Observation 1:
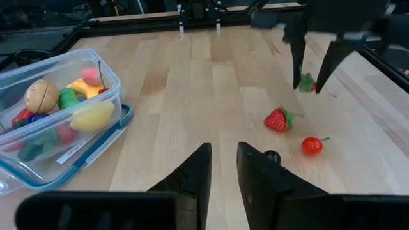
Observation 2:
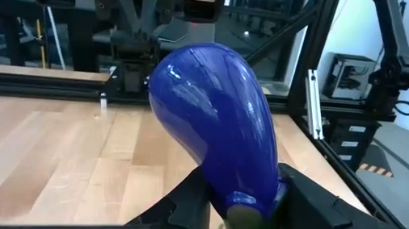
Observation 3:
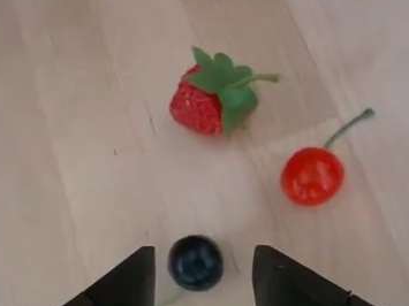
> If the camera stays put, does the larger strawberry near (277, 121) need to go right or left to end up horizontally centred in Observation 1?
left
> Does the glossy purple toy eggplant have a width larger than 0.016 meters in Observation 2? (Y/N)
Y
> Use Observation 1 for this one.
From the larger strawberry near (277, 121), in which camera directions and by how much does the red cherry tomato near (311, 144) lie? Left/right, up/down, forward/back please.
0.032 meters to the right / 0.028 meters down / 0.032 meters back
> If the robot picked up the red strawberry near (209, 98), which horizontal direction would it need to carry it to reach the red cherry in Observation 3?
right
